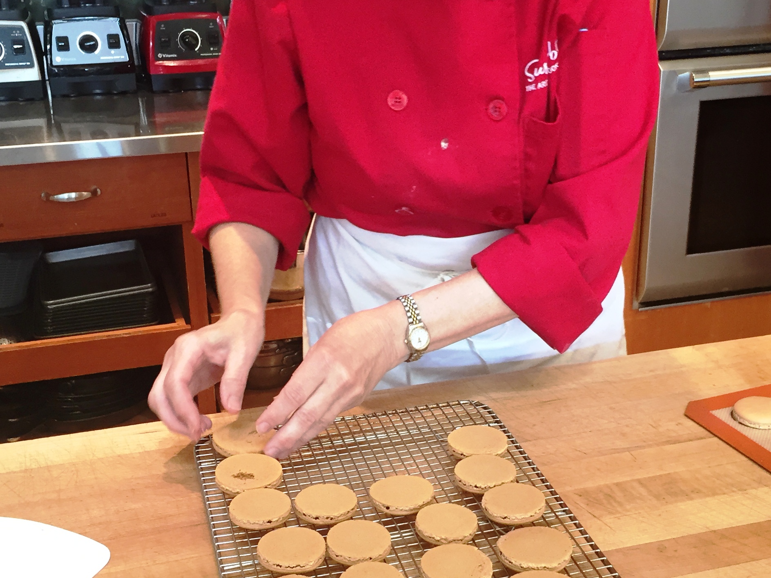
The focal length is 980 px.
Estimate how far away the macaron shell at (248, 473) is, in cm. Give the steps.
Endpoints: (216, 481), (281, 466)
Physical size: about 6.7 cm
Size in the image = sqrt((281 - 216)^2 + (481 - 466)^2) = 67 px
Depth = focal length * physical size / size in the image = 980 * 6.7 / 67 = 98.0 cm
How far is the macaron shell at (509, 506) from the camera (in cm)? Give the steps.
Endpoints: (481, 504), (545, 504)
Physical size: about 6.0 cm
Size in the image = 545 - 481 = 64 px
Depth = focal length * physical size / size in the image = 980 * 6.0 / 64 = 91.9 cm
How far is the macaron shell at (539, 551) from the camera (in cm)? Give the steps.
Endpoints: (495, 547), (573, 545)
Physical size: about 6.9 cm
Size in the image = sqrt((573 - 495)^2 + (547 - 545)^2) = 78 px
Depth = focal length * physical size / size in the image = 980 * 6.9 / 78 = 86.7 cm
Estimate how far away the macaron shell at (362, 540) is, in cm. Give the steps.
Endpoints: (326, 543), (391, 543)
Physical size: about 5.9 cm
Size in the image = 391 - 326 = 65 px
Depth = focal length * physical size / size in the image = 980 * 5.9 / 65 = 89.0 cm
